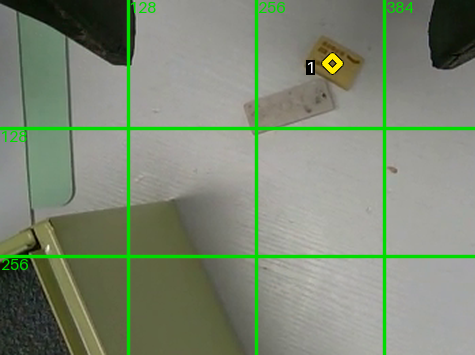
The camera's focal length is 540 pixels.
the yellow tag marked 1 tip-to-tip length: 1.3 inches.
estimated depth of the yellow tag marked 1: 13.3 inches.
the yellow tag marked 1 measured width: 0.9 inches.
